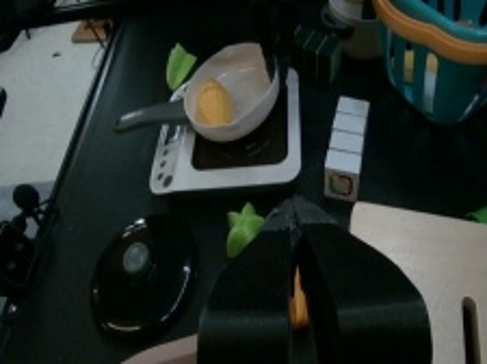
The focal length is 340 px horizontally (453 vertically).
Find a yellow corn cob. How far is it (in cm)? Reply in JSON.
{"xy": [215, 107], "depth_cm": 38.0}
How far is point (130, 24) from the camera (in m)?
0.616
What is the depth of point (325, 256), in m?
0.097
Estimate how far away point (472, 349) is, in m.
0.186
